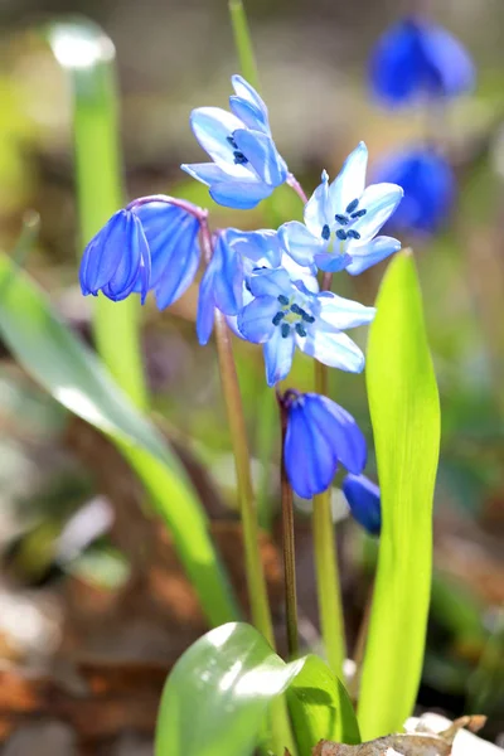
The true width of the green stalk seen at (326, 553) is 0.4 centimetres.
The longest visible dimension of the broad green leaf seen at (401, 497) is 10.4 centimetres.
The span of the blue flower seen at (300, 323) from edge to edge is 2.6 centimetres.
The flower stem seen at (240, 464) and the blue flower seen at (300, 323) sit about 5.1 centimetres from each other.
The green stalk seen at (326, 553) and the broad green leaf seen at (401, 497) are 3.1 centimetres apart.
